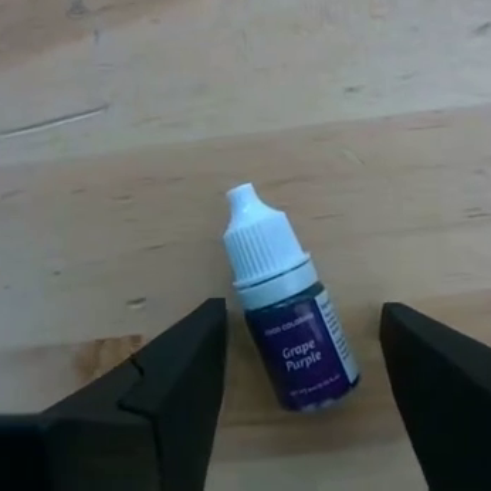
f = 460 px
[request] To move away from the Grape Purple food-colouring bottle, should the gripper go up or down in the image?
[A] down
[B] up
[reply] A
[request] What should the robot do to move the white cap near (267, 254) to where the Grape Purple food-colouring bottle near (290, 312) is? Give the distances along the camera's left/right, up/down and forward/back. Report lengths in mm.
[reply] 4 mm right, then 11 mm down, then 1 mm back
